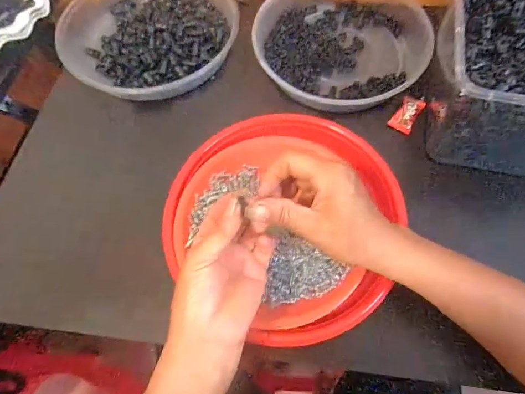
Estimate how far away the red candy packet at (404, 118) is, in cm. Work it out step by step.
Opposite edges: (416, 98), (397, 131)
True span ≈ 4.7 cm
Apparent span = sqrt((416 - 397)^2 + (131 - 98)^2) = 38 px
Focal length ≈ 350 px
Depth = focal length * true span / apparent span = 350 * 4.7 / 38 = 43.3 cm
